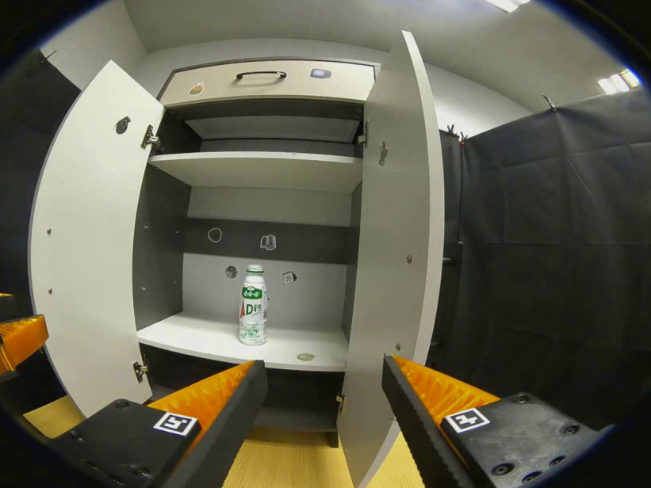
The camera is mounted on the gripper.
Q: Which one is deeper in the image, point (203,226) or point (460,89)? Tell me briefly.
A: Probably point (460,89).
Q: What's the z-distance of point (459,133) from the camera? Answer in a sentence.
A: Point (459,133) sits about 125.8 centimetres away.
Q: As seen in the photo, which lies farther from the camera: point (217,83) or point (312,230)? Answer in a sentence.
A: Point (312,230) is farther.
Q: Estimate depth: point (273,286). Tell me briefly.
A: Roughly 75.2 centimetres from the viewpoint.
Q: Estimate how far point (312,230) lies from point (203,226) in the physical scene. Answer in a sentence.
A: That's roughly 34.3 centimetres.
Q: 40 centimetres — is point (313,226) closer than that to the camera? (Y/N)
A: N
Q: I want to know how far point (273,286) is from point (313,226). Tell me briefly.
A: 24.0 centimetres or so.
